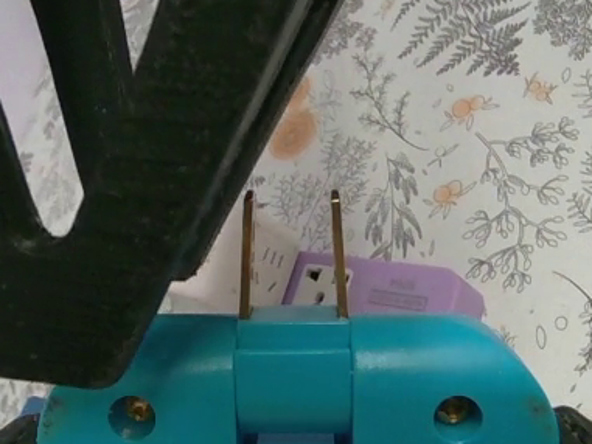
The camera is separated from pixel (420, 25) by 17.9 inches.
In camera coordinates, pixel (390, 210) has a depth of 15.9 inches.
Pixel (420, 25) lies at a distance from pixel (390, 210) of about 5.5 inches.
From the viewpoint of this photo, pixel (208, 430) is 3.2 inches away.
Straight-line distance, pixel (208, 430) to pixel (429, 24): 16.3 inches.
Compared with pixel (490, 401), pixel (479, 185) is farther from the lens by 11.6 inches.
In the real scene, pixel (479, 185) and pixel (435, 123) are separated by 2.2 inches, point to point.
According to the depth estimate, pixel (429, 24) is 17.8 inches from the camera.
